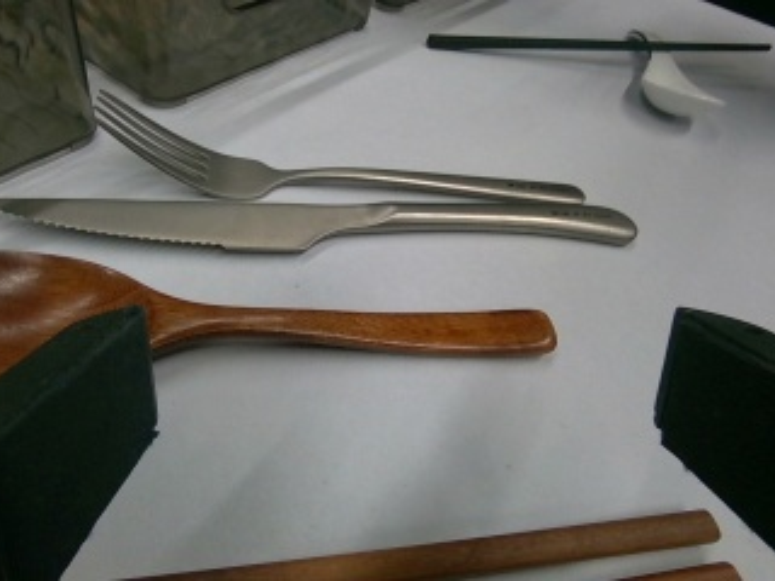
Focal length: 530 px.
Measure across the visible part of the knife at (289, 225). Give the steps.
Real size ≈ 21.2 cm
Endpoints: (44, 223), (635, 230)
Apparent size = √((635 - 44)² + (230 - 223)²) = 591 px
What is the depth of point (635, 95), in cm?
31.1
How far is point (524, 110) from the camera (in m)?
0.271
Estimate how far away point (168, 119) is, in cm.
20.6
